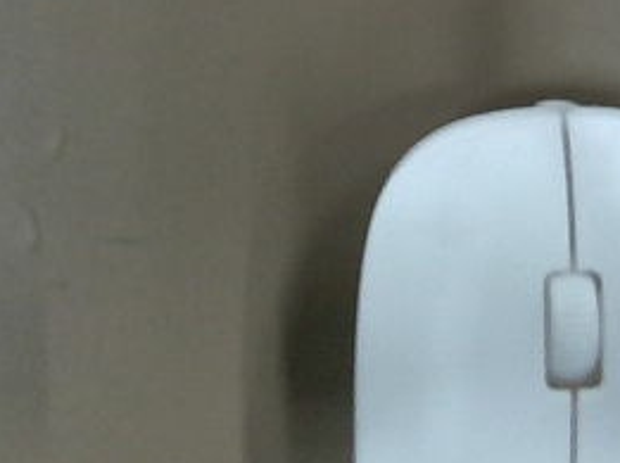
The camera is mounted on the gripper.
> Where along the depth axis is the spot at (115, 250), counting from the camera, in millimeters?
165 millimeters
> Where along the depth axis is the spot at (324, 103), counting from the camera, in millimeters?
156 millimeters
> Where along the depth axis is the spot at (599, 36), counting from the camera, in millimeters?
152 millimeters
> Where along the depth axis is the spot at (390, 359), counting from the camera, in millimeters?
146 millimeters
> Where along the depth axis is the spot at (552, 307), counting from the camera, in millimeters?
144 millimeters
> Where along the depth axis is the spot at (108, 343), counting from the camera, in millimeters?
170 millimeters
